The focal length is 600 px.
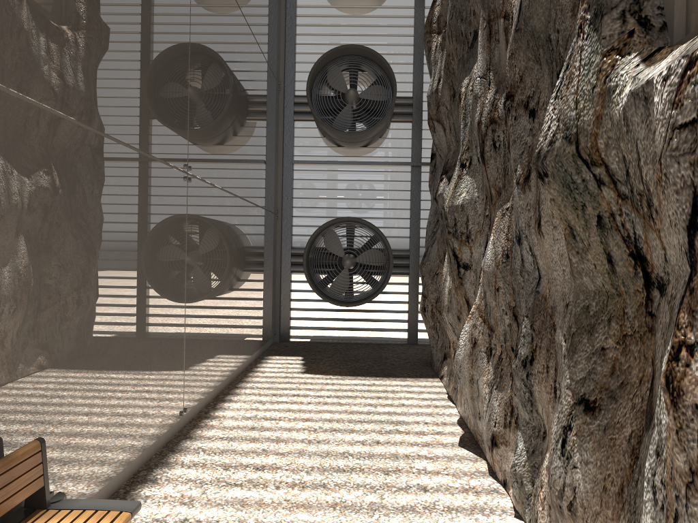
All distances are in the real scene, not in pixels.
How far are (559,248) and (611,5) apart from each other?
138 cm

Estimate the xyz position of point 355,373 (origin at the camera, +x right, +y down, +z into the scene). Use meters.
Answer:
(0.10, 1.67, 8.98)

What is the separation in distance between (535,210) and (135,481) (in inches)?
139

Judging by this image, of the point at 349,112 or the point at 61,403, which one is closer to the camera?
the point at 61,403

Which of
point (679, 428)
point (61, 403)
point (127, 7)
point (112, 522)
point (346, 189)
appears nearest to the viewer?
point (679, 428)

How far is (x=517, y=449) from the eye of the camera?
422 cm

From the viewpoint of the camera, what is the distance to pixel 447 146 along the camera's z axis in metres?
8.60

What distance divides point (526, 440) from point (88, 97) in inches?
145

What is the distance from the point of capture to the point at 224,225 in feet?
24.7

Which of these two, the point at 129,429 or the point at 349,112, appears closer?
the point at 129,429

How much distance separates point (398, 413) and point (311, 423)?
1055mm

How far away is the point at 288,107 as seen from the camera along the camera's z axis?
12.1 m

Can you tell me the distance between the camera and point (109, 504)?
312 cm

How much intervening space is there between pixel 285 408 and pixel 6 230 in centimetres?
443

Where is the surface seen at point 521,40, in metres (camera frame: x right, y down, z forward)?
(1.16, -1.49, 4.08)

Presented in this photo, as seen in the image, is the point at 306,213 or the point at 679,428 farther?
the point at 306,213

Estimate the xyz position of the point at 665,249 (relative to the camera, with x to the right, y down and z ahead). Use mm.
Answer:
(1130, -43, 2158)

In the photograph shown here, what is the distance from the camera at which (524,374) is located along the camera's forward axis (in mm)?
4139

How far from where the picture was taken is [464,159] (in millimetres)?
6454

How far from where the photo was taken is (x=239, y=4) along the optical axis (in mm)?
8119

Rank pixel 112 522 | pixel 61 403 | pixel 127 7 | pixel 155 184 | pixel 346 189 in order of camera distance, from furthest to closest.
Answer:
1. pixel 346 189
2. pixel 155 184
3. pixel 127 7
4. pixel 61 403
5. pixel 112 522

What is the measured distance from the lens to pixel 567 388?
10.1 feet

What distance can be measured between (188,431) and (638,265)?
15.3 ft
